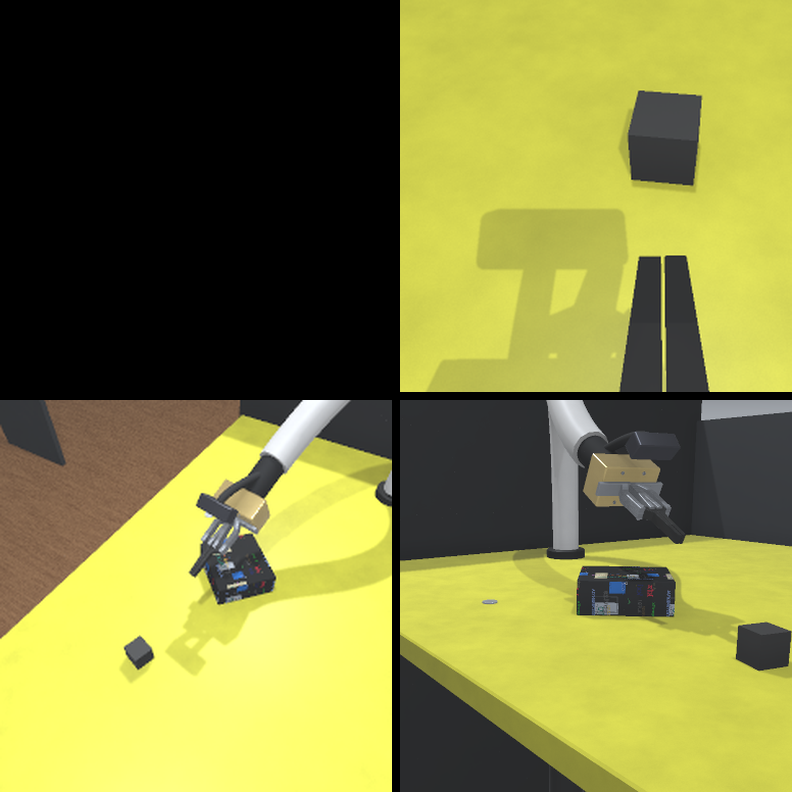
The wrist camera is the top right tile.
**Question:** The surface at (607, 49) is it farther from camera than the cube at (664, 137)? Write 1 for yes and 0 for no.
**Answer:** 1

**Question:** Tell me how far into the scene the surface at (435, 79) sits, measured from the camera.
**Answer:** 0.355 metres.

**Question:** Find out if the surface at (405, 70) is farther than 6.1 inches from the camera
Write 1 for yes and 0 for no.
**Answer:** 1

